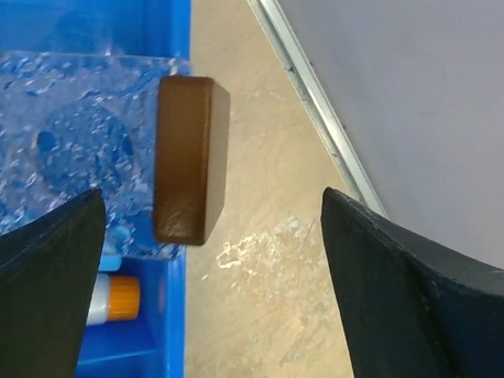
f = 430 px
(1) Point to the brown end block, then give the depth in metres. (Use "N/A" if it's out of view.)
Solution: (189,159), 0.149 m
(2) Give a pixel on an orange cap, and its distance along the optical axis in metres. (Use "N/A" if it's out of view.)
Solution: (114,298), 0.265 m
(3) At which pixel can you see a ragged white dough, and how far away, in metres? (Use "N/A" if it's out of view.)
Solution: N/A
